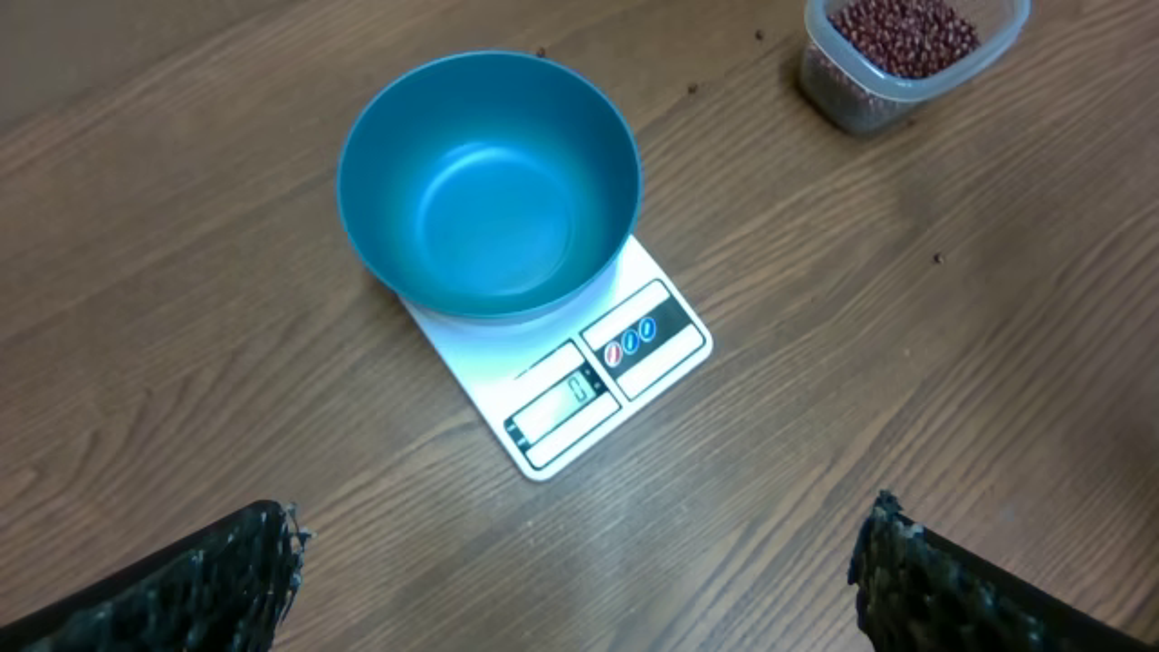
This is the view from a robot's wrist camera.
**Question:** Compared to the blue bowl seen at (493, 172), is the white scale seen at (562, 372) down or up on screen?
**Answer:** down

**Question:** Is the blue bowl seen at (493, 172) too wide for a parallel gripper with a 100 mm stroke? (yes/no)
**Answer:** yes

